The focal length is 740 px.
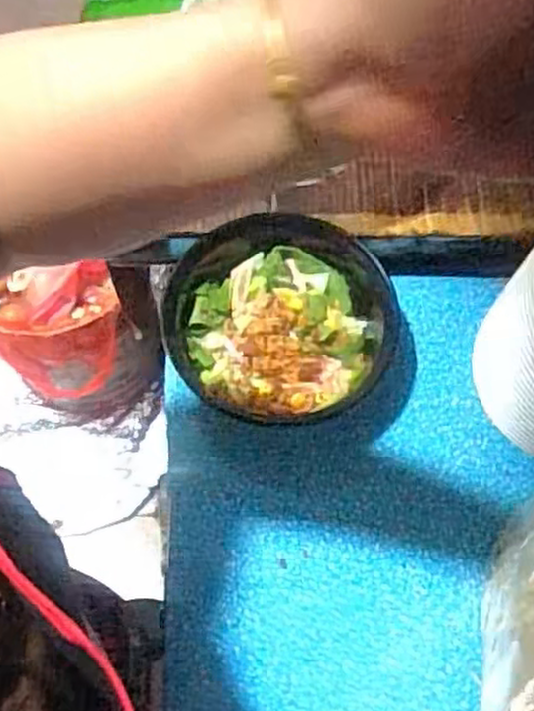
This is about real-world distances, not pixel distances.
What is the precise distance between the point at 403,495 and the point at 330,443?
64 mm

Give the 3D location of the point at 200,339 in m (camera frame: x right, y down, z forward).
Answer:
(-0.049, -0.010, 0.545)

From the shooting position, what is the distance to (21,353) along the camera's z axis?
100.7cm

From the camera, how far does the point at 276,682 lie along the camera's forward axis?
0.468 metres

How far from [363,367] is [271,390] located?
73 millimetres

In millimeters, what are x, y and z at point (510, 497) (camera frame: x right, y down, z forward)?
(172, 103, 525)

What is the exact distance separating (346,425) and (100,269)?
676mm

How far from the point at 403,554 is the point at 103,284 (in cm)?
75.2

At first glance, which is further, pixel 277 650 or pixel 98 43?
pixel 277 650

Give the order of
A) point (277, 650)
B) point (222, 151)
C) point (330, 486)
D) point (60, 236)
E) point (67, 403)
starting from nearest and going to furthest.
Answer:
point (222, 151) < point (60, 236) < point (277, 650) < point (330, 486) < point (67, 403)

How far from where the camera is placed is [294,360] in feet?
1.774

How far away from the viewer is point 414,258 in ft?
2.000

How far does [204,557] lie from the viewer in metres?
0.501

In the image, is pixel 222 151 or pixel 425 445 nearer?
pixel 222 151

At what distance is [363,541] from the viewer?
510 mm

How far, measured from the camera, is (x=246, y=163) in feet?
0.789

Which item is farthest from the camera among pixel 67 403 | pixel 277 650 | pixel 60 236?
pixel 67 403

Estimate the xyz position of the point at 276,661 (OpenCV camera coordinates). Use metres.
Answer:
(0.007, 0.204, 0.473)

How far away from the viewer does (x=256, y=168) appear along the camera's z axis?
242 mm

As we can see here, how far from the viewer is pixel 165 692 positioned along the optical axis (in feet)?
1.508

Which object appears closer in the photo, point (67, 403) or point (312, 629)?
point (312, 629)

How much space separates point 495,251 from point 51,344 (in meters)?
0.622
